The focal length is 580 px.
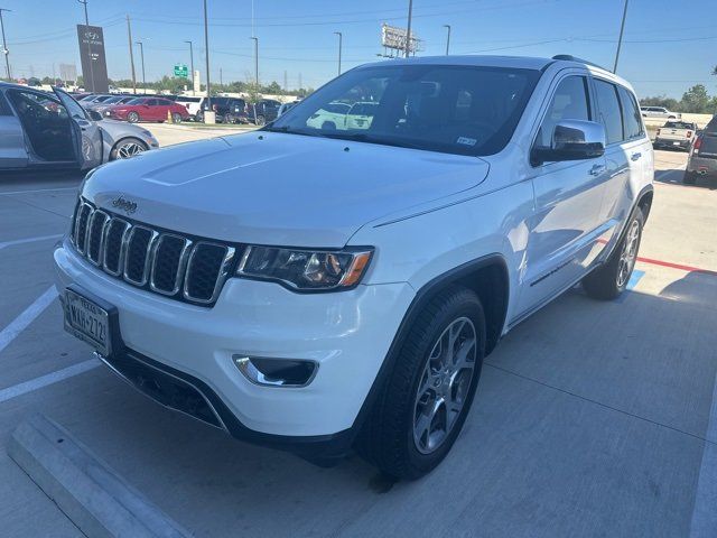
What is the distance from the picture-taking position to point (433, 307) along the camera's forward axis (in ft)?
7.78

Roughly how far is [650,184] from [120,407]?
4923mm

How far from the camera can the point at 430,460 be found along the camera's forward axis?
2.65 meters

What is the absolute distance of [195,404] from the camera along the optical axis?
220 centimetres

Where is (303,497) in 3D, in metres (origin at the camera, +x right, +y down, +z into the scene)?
(-0.24, 0.99, 2.54)

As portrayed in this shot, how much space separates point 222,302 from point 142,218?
55 cm

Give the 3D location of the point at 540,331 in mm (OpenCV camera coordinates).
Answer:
(1423, 486, 4555)

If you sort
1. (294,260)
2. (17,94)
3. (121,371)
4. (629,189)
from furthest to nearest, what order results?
(17,94), (629,189), (121,371), (294,260)

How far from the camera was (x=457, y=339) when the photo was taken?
2.74 metres

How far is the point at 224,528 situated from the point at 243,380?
2.43ft

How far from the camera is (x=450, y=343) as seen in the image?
263 cm

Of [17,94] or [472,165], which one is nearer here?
[472,165]

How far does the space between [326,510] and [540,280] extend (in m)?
1.81

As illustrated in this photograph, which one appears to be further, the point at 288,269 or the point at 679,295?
the point at 679,295

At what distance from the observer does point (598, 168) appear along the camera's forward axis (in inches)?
159

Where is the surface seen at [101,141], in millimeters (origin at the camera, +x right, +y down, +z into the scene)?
(-4325, -2139, 9805)

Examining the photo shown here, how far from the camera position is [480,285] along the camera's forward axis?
290 centimetres

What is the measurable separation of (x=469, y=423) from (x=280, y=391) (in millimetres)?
1531

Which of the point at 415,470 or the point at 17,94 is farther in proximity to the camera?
the point at 17,94

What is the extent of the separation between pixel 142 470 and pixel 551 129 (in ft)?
9.26

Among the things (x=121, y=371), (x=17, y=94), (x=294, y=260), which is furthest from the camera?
(x=17, y=94)

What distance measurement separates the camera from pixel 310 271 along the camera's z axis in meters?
2.02

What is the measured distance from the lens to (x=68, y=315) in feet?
8.50
